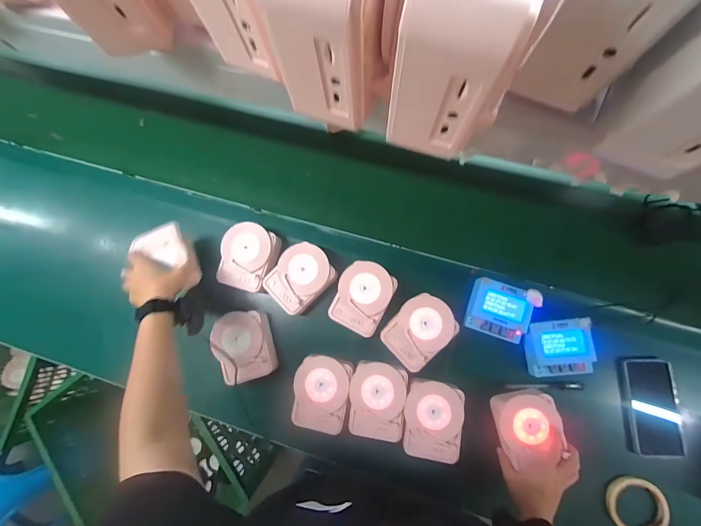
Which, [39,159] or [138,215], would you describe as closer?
[39,159]

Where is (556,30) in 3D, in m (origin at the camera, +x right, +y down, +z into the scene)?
(0.097, -0.110, 0.143)

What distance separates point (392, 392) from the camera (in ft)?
1.802

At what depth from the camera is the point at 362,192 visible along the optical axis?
94.5 centimetres

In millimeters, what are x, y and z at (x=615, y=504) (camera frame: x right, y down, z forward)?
(466, 424, 535)

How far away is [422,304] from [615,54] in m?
0.461

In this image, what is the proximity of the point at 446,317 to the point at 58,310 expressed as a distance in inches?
50.11

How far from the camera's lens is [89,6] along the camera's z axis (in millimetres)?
177

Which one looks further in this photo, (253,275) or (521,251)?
(521,251)

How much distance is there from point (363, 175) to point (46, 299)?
1.110 meters

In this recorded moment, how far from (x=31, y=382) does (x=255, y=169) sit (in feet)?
3.436

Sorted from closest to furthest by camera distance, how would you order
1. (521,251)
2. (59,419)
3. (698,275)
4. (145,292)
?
1. (145,292)
2. (698,275)
3. (521,251)
4. (59,419)

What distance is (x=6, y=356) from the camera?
1.327 metres

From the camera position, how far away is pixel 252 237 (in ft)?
2.018

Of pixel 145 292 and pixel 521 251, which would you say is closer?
pixel 145 292

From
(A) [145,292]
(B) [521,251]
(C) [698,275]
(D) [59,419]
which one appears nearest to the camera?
(A) [145,292]

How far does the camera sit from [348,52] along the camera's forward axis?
0.134 meters

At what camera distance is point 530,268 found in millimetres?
712

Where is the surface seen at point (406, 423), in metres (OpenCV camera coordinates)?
(0.101, 0.289, 0.547)

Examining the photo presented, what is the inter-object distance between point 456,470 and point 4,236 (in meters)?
1.217

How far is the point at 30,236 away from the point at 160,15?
3.326ft

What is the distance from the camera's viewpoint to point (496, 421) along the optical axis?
1.800 feet

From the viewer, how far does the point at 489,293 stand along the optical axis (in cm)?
56.5
